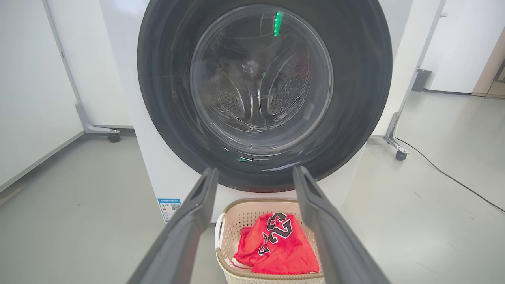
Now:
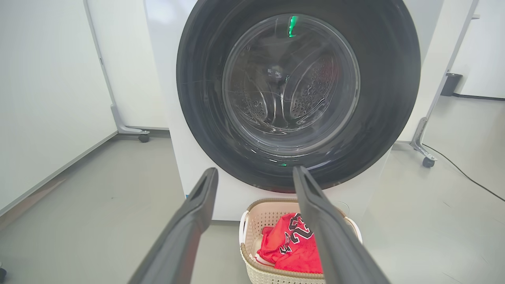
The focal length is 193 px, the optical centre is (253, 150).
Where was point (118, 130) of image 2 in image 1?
[85, 130]
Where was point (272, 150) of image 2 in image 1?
[245, 149]
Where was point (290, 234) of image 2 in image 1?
[268, 235]
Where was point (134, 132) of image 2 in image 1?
[102, 131]
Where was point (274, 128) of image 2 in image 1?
[248, 126]
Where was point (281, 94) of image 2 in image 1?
[257, 90]
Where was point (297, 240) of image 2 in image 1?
[276, 239]
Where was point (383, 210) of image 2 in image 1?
[359, 203]
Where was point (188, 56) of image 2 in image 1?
[150, 48]
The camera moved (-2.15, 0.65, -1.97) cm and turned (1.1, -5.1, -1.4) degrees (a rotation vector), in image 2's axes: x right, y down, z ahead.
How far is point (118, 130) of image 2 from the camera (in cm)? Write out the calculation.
Same point in image 1: (85, 130)
Lens distortion: too large to triangulate
Depth by eye ≈ 109.6 cm
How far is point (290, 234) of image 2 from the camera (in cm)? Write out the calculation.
Same point in image 1: (268, 235)
Lens distortion: small
Corrected for the turn = (268, 235) rotated by (-1.1, 5.1, 1.4) degrees = (283, 241)
Parallax in x = 283 - 290 = -7 px, too small to triangulate
Depth by eye ≈ 46.5 cm
